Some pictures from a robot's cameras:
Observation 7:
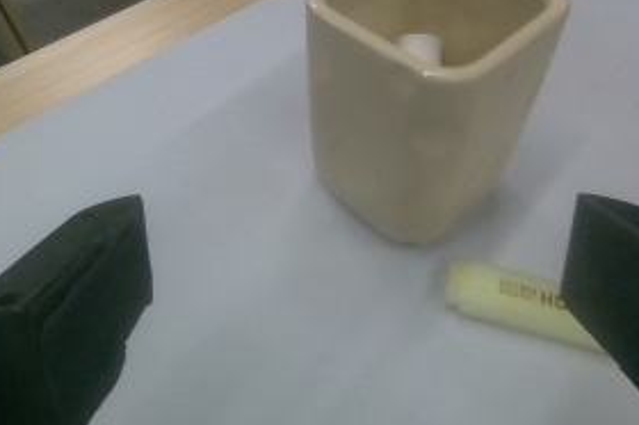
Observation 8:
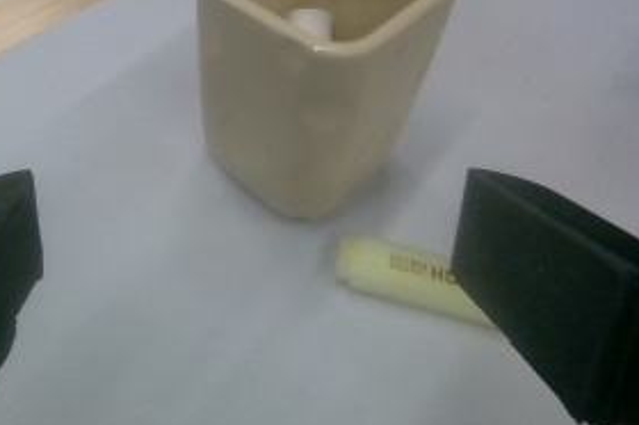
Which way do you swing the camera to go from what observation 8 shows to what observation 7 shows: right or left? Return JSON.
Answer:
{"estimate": "left"}
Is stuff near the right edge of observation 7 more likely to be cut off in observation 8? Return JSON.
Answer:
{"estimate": "no"}
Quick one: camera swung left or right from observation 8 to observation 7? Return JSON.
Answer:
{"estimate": "left"}
